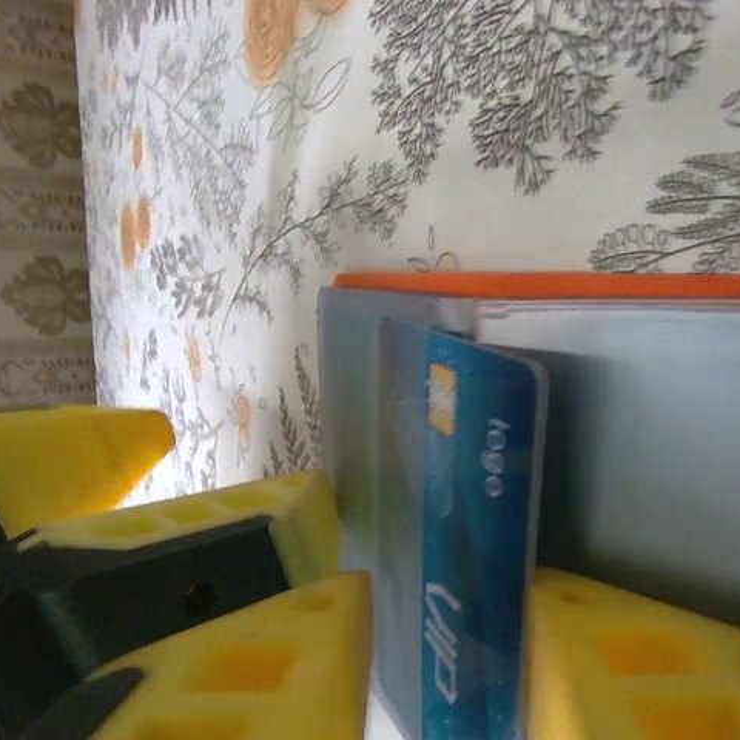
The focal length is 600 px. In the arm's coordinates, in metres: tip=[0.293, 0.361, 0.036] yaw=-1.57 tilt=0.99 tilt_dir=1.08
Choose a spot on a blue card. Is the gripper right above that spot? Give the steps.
Blue card: pixel (475, 526)
Spot straight below the gripper: (448, 598)
Error right in the picture ~ 0.008 m
Error up in the picture ~ 0.013 m
Picture right, in the arm's axes = (cos(yaw), sin(yaw)) = (cos(-1.57), sin(-1.57)) = (0.001, -1.000)
Picture up, in the arm's axes = (-sin(yaw), cos(yaw)) = (1.000, 0.001)
Move = error right * picture right + error up * picture up = 0.008 * (0.001, -1.000) + 0.013 * (1.000, 0.001) = (0.013, -0.008) m
Goal = tip + move = (0.293, 0.361) + (0.013, -0.008) = (0.306, 0.353) m
Length of the move = sqrt(0.013**2 + (-0.008)**2) = 0.015 m
Lined up (within 0.02 m)? 0.015 < 0.02, so yes
